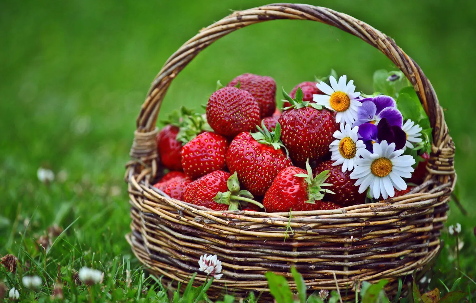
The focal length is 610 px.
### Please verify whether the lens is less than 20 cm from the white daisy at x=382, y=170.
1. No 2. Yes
1

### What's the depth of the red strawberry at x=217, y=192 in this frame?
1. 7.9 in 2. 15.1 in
2

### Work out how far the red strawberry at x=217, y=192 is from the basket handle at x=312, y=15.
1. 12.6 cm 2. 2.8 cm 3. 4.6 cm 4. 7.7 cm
1

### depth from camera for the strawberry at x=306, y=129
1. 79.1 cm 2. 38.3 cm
2

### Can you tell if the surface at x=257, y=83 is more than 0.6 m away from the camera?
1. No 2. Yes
1

